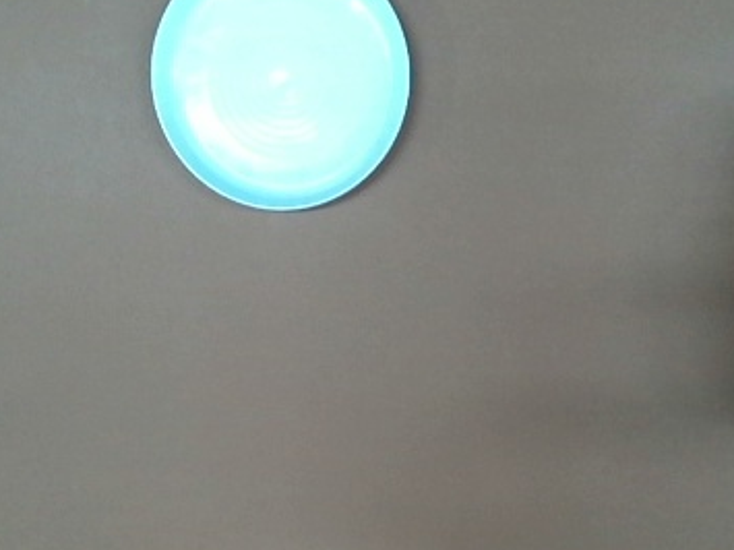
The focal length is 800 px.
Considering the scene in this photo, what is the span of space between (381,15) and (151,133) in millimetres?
190

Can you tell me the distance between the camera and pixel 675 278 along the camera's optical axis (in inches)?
23.47

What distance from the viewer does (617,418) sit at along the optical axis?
0.61 meters

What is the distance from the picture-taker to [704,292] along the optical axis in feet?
1.96

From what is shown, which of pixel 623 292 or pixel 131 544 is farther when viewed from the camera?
pixel 131 544

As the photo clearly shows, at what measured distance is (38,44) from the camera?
61.1 centimetres

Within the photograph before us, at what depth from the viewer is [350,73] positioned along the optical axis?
593 millimetres

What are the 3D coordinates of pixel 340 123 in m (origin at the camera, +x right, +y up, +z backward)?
(-0.019, 0.110, -0.597)

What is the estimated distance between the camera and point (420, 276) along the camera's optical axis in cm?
61.0

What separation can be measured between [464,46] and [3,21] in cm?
33.9

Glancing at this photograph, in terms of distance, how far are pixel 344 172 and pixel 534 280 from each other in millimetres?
163

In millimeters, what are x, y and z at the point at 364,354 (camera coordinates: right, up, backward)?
(-1, -62, -618)

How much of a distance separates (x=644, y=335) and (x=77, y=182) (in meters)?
0.45

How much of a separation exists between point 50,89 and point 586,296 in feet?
1.41

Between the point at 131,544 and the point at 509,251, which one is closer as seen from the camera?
the point at 509,251

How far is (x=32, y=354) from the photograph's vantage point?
63.6 centimetres

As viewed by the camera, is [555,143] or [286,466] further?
[286,466]

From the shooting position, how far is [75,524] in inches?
25.51

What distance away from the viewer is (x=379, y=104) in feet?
1.94

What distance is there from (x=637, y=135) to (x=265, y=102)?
272 millimetres

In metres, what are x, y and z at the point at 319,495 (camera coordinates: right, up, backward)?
(-0.038, -0.177, -0.632)
